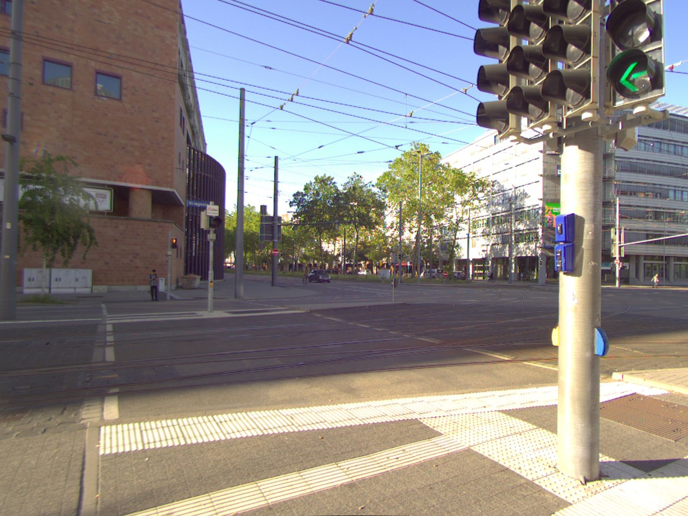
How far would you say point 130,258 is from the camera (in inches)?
1077

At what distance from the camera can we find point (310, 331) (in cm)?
981

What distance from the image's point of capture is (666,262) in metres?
61.7

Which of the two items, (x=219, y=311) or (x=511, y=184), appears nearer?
(x=219, y=311)

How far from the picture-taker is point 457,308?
1550 cm

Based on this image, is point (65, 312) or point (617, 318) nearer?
point (617, 318)

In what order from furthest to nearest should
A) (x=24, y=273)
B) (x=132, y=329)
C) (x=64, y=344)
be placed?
(x=24, y=273), (x=132, y=329), (x=64, y=344)

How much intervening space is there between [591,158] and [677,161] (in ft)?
255

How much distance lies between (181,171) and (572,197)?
35654 millimetres

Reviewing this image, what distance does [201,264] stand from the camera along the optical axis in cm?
3995

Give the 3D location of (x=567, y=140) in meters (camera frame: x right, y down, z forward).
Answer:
(1.60, -0.81, 2.98)

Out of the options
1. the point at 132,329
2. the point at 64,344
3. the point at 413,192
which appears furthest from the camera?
the point at 413,192

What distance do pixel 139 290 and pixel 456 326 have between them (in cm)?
2186

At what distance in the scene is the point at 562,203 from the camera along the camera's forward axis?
299cm

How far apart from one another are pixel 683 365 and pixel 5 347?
11214 mm

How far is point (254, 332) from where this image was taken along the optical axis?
31.5 ft

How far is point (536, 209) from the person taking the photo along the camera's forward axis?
59.7 m

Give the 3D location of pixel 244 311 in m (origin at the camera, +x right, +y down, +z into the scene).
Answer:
(-3.16, 1.65, 13.68)

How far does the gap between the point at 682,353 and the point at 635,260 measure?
64121mm

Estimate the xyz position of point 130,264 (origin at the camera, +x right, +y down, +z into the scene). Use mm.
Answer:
(-13508, 417, 27351)

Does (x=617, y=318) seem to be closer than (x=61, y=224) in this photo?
Yes

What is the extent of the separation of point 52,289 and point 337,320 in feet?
68.9

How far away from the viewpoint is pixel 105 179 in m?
26.7
